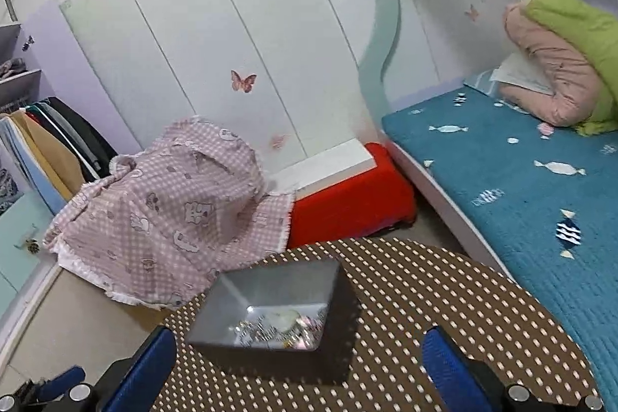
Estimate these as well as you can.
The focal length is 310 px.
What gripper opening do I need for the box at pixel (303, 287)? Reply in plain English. I'd put it at 110 millimeters.
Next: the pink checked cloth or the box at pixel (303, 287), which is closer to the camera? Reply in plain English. Going with the box.
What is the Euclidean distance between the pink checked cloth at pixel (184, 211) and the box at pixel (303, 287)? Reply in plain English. 740 millimeters or so.
